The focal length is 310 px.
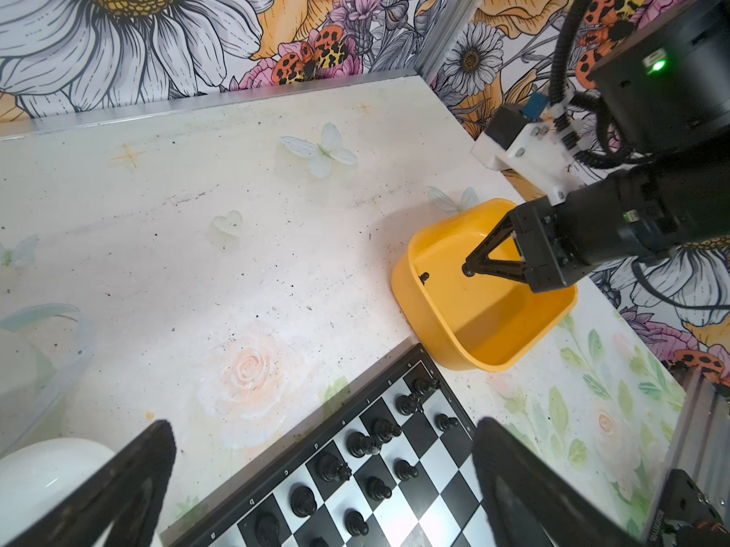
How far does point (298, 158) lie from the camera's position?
427 mm

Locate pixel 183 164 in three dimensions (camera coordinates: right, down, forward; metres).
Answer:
(-0.223, -0.125, 0.348)

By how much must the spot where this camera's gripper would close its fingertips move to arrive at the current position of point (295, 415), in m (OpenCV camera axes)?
(-0.055, 0.079, 0.198)

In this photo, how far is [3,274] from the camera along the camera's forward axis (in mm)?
231

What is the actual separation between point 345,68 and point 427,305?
0.471 meters

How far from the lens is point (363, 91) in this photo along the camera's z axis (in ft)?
1.833

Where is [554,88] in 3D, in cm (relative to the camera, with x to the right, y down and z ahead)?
(14.0, -13.1, 24.9)

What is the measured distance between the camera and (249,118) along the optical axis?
41.9 cm

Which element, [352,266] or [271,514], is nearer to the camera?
[271,514]

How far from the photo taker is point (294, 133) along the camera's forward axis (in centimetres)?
44.6

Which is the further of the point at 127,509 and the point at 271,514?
the point at 271,514

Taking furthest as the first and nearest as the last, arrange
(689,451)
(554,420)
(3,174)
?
(689,451) > (554,420) > (3,174)

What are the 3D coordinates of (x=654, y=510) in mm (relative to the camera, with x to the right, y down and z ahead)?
(345, 268, 435)

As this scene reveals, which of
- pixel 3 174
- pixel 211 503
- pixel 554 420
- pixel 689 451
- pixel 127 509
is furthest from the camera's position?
pixel 689 451

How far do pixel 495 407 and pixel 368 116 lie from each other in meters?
0.453

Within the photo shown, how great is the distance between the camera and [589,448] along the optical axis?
432mm

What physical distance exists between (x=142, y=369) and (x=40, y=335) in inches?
3.38

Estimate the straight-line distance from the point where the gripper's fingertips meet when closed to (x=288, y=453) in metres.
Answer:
0.203

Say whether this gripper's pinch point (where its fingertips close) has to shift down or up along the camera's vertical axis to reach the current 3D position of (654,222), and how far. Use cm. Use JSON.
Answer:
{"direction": "up", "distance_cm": 7.8}

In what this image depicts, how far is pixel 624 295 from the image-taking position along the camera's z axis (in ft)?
2.118

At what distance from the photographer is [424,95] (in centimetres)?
63.6

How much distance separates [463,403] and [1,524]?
40.4 centimetres

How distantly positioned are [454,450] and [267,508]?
0.190 metres

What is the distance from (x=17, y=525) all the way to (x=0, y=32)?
0.392 meters

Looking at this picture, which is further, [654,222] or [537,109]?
[537,109]

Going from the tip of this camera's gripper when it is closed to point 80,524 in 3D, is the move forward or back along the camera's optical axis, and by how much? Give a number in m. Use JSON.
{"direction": "back", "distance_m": 0.039}

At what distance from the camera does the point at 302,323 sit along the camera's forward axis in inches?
13.06
